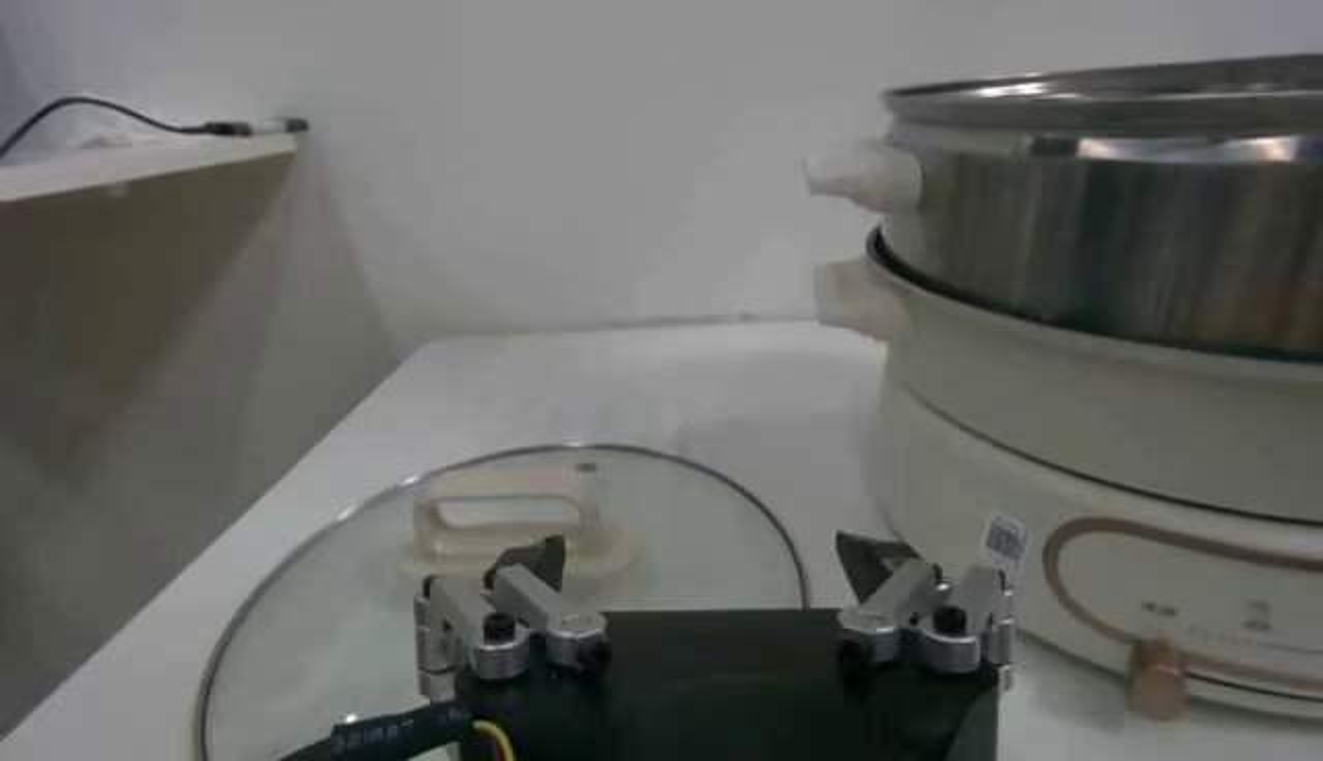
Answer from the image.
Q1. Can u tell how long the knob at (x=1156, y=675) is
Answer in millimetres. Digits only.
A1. 28

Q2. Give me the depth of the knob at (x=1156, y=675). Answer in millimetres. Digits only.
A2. 237

